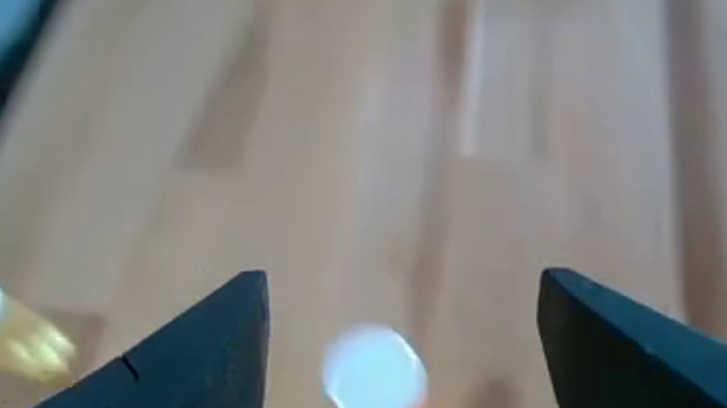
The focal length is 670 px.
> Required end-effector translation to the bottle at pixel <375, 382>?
left: 0.004 m, then down: 0.061 m, then forward: 0.058 m
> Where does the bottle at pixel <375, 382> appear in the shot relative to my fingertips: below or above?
below
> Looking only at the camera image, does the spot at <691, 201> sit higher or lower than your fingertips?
higher
